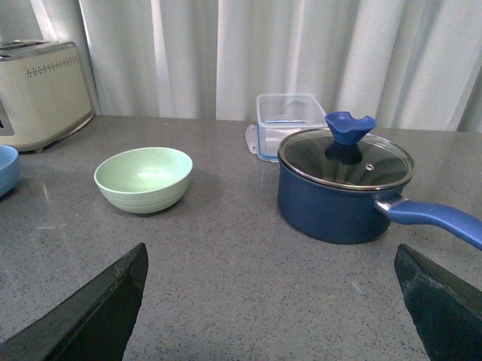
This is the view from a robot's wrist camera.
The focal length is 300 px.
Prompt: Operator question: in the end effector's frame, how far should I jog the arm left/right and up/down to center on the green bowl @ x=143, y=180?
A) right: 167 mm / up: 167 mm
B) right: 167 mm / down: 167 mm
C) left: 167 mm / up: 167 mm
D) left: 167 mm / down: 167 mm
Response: D) left: 167 mm / down: 167 mm

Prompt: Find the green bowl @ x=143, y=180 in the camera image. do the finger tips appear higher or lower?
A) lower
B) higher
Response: A) lower

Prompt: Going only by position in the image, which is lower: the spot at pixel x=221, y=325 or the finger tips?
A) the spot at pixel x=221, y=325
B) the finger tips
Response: A) the spot at pixel x=221, y=325

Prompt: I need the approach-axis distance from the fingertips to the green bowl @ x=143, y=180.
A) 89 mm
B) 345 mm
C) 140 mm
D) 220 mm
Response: B) 345 mm

